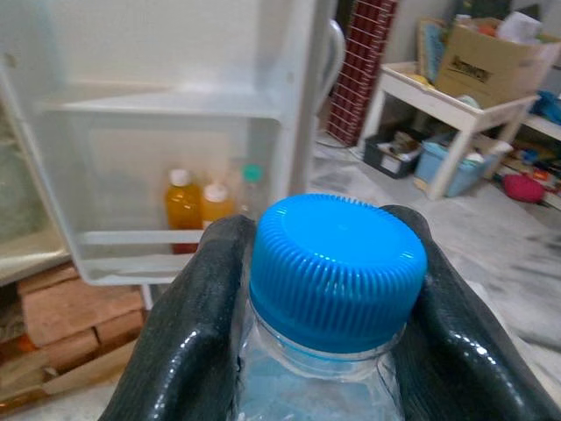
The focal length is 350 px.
What's the depth of the blue ribbed cap in this frame?
roughly 6 cm
The blue ribbed cap — how wide is it in reality?
roughly 3 cm
